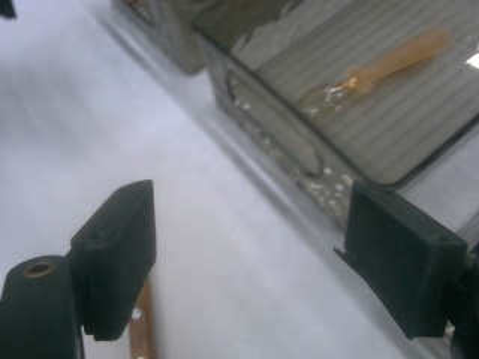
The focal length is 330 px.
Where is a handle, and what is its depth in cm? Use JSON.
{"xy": [422, 47], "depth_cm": 23.7}
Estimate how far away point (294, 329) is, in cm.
18.8
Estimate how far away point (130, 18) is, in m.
0.31
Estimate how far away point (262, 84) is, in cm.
17.0
